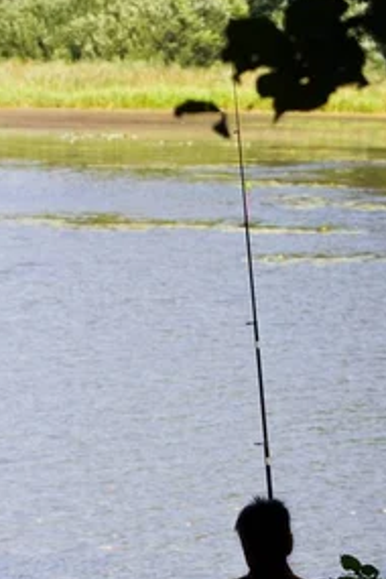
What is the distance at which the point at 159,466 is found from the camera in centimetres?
2235

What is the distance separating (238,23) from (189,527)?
1581 centimetres

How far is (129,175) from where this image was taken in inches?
2553

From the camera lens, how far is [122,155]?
73131mm

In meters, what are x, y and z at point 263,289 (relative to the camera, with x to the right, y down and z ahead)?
(0.72, 0.00, 38.83)

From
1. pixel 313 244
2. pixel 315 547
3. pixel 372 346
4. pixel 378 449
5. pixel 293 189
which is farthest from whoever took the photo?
pixel 293 189

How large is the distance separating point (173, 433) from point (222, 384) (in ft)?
12.8

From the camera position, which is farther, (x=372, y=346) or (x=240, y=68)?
(x=372, y=346)

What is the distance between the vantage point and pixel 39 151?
245 ft

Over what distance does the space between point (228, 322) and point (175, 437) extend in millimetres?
11203

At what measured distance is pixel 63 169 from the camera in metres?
66.8

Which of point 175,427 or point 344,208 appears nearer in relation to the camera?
point 175,427

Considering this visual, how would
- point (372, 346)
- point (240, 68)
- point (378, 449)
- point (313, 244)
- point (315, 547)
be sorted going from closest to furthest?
1. point (240, 68)
2. point (315, 547)
3. point (378, 449)
4. point (372, 346)
5. point (313, 244)

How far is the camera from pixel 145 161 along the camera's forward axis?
232 feet

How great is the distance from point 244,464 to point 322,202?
3271 centimetres

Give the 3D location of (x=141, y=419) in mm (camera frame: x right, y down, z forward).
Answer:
(-351, 881, 25487)

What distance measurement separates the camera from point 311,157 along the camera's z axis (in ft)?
238

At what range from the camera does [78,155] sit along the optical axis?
72.9 metres

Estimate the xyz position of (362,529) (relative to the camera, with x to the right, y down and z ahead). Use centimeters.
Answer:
(87, 123, 1927)

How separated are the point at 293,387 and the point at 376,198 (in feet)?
94.3

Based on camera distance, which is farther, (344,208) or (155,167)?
(155,167)

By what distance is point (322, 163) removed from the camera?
6963 cm

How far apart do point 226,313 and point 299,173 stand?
2859cm
